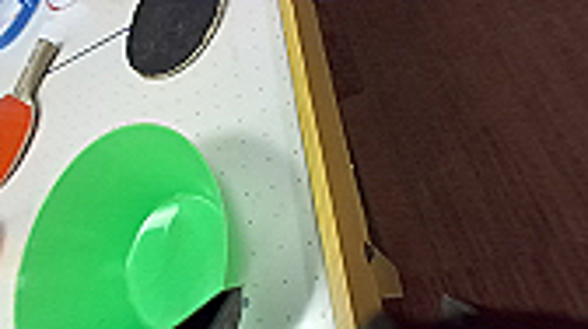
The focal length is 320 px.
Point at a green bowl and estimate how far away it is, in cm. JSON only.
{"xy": [120, 232], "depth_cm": 28.8}
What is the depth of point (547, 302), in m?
0.729
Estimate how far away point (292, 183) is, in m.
0.253
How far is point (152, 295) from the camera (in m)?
0.272
